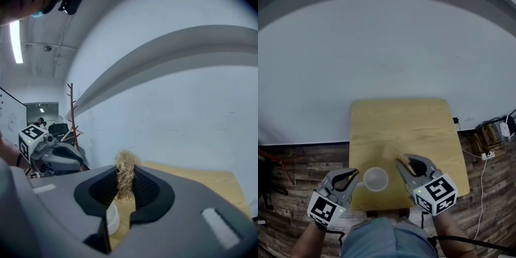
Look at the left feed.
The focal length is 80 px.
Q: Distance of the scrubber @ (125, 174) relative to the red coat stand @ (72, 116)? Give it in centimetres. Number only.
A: 112.1
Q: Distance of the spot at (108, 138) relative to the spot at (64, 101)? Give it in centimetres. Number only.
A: 252.0
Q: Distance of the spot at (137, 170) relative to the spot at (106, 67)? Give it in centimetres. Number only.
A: 68.4
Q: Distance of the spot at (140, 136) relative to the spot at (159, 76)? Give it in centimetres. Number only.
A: 43.9
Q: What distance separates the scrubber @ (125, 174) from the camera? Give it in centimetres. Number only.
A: 9.2
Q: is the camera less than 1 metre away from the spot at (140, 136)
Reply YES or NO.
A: YES
